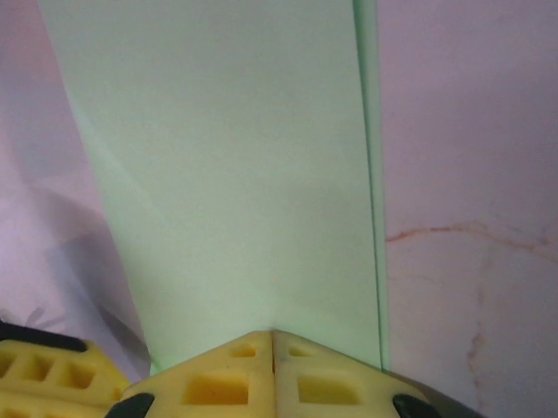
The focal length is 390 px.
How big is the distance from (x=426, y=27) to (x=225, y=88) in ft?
0.130

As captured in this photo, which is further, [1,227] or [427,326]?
[1,227]

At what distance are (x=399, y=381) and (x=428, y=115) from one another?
0.045m

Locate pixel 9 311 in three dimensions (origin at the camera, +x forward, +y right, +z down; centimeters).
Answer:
(36.6, -26.1, 9.9)

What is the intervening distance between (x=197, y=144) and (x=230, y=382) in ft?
0.166

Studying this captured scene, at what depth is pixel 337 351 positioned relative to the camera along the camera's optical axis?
8.0 centimetres

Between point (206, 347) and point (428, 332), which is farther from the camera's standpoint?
point (206, 347)

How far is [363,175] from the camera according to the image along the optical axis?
63mm

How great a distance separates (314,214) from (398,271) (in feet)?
0.059

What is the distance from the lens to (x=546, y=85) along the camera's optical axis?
0.044 metres

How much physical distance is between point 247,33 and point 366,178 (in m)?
0.033

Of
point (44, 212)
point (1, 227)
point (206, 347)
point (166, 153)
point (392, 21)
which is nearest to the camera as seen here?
point (392, 21)

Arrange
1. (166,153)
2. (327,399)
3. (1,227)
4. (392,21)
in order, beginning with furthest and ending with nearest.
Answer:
(1,227) > (166,153) > (327,399) > (392,21)

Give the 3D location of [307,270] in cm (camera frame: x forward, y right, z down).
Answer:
(7.8, 0.6, 1.2)

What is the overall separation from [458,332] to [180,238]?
0.239 feet

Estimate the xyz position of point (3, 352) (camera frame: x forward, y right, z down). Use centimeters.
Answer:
(12.2, -8.9, 4.6)

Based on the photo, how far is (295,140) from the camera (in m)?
0.070

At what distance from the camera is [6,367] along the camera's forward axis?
12.2 cm

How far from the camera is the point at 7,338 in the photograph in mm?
127

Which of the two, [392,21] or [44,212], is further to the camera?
[44,212]

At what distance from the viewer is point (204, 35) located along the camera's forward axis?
7.5 cm

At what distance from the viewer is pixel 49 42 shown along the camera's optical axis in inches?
4.71

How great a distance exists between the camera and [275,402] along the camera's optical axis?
61 millimetres
